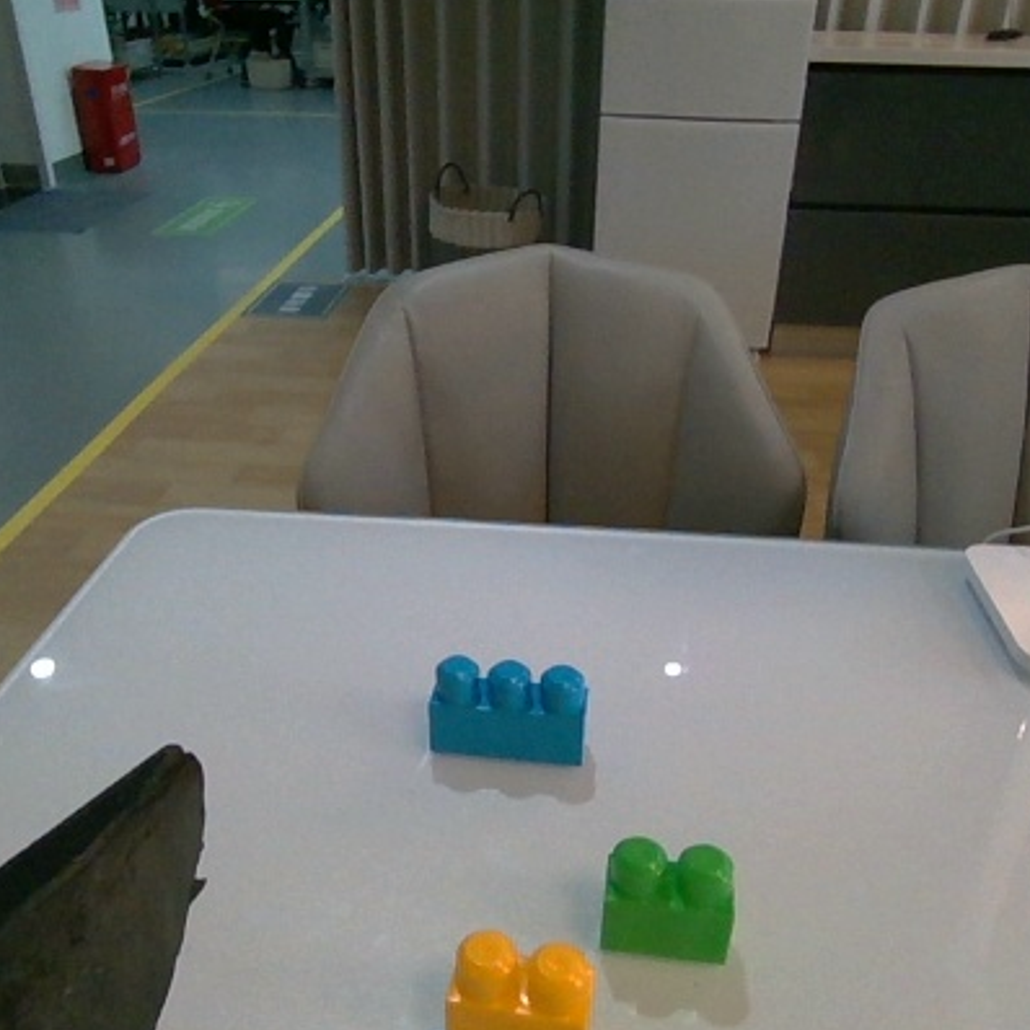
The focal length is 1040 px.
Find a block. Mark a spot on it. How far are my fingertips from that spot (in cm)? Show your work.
Where the fingertips would meet: pixel (615, 791), depth ≈ 10.2 cm
Block: pixel (518, 1010), depth ≈ 44.7 cm
Forward = object depth - fingertip depth = 44.7 - 10.2 = 34.5 cm
Right of the fingertips ≈ -1.2 cm
Down from the fingertips ≈ 16.8 cm
Straight-line distance = √(forward² + right² + down²) = √(34.5² + (-1.2)² + 16.8²) = 38.4 cm
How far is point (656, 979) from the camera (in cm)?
51.0
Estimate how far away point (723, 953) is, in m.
0.509
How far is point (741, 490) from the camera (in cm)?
97.9
